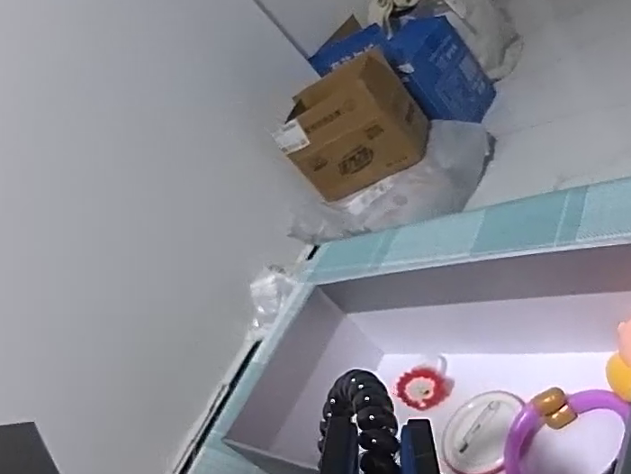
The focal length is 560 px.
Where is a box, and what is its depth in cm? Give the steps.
Location: (353, 130)
Opposite edges: (298, 168), (408, 93)
Size in pixels = √((408 − 298)² + (168 − 93)²) = 133 px
True size ≈ 29.2 cm
Depth = focal length × true size ÷ size in pixels = 560 × 29.2 ÷ 133 = 122.9 cm
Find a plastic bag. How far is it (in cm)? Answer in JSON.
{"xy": [437, 187], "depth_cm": 111.9}
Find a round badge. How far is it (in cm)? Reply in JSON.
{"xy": [473, 443], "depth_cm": 23.0}
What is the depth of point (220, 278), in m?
1.147
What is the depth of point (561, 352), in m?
0.235
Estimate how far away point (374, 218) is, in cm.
112.0
